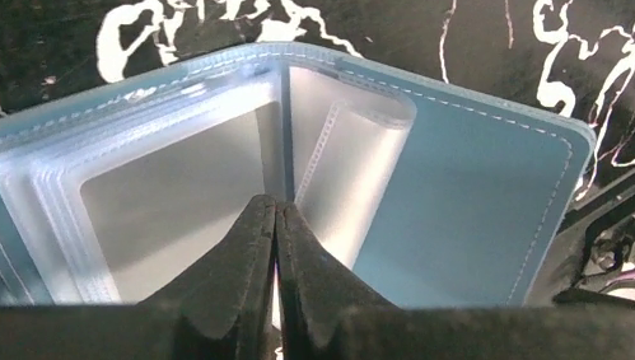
Checking: how far is the point at (243, 224) from my camera right now? Roughly is fine.
Answer: around 12 cm
Checking: how far is the point at (387, 97) from my camera right now? Roughly is fine.
Answer: around 14 cm
Checking: how far is the card holder located at (490, 202) from my camera right now? Roughly is fine.
Answer: around 14 cm
Checking: how far is the point at (294, 288) from my camera right now? Roughly is fine.
Answer: around 9 cm
Checking: how far is the point at (252, 4) from my camera right now? Roughly is fine.
Answer: around 13 cm
Checking: how far is the point at (486, 108) from my camera right now? Roughly is fine.
Answer: around 13 cm
Looking at this photo, what's the depth of the point at (176, 285)? Roughly is fine.
Answer: around 9 cm
